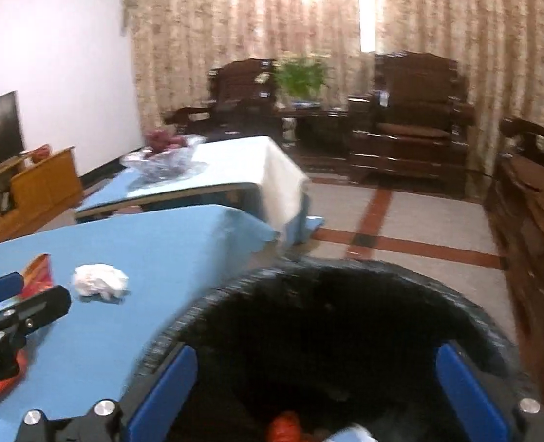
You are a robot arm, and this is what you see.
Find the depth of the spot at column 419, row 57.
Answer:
1.982 m.
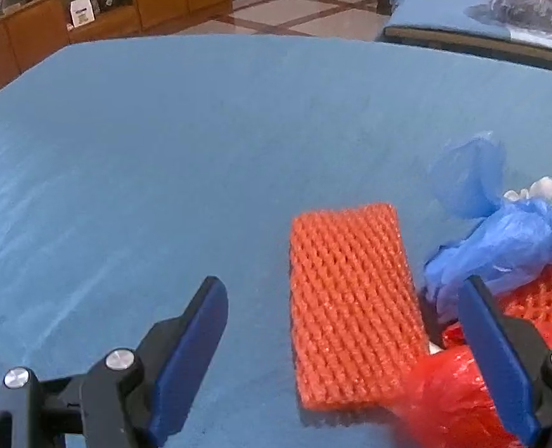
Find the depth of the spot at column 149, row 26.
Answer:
2.373 m.
